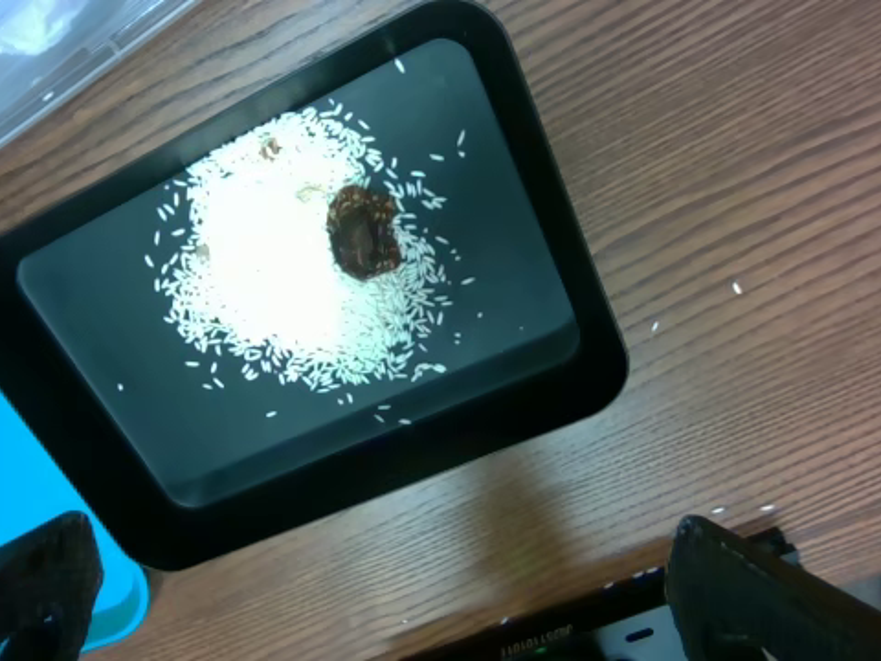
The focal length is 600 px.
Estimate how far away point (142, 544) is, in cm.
31.8
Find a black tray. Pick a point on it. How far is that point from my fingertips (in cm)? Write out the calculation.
Where the fingertips would meet: at (379, 546), depth ≈ 9.5 cm
Black tray: at (199, 480), depth ≈ 34.2 cm
Ahead = object depth - fingertip depth = 34.2 - 9.5 = 24.7 cm
Right of the fingertips ≈ -10.4 cm
Down from the fingertips ≈ 5.3 cm
Straight-line distance = sqrt(ahead^2 + right^2 + down^2) = sqrt(24.7^2 + (-10.4)^2 + 5.3^2) = 27.3 cm
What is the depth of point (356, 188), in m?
0.278
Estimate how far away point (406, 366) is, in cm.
30.9
